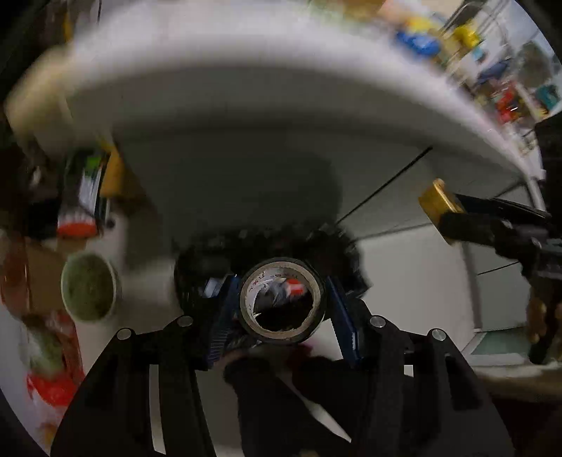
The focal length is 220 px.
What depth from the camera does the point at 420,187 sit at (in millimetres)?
400

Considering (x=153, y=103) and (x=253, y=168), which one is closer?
(x=153, y=103)

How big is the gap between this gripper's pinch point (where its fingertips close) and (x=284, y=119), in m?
0.112

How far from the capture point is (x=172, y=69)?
74 millimetres

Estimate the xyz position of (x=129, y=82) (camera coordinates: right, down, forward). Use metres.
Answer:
(-0.077, -0.074, 0.069)

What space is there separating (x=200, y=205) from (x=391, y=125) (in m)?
0.246

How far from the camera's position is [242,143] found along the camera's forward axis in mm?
170

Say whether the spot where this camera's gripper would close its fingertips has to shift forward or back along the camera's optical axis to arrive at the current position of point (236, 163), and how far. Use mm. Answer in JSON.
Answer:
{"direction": "forward", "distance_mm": 71}

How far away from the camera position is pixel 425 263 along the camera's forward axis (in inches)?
38.24

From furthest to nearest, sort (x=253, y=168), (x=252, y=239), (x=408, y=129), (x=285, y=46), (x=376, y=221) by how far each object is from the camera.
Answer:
(x=376, y=221)
(x=252, y=239)
(x=253, y=168)
(x=408, y=129)
(x=285, y=46)

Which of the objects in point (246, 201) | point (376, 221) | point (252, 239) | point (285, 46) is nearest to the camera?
point (285, 46)

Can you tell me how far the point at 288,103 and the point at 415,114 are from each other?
0.111 metres

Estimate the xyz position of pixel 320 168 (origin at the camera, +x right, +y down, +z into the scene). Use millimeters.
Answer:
(45, -71, 247)

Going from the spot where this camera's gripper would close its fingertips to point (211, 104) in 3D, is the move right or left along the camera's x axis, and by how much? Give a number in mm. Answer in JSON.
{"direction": "left", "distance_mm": 40}

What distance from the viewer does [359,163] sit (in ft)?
0.814

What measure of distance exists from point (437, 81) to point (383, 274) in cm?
87.2

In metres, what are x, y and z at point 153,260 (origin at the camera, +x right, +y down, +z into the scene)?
(-0.499, 0.124, 0.726)

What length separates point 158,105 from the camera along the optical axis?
0.301 feet

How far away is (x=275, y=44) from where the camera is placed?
0.252 feet

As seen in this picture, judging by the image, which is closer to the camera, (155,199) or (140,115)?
(140,115)

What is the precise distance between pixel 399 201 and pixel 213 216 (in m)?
0.420

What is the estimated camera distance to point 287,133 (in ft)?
0.541

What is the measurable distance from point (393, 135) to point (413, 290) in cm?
98.3

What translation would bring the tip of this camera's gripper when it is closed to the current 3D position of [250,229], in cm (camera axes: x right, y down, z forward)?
(-6.3, -3.3, 30.4)

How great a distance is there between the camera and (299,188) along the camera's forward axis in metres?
0.294

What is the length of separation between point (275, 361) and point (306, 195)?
64.2cm

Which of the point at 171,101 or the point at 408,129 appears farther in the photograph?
the point at 408,129
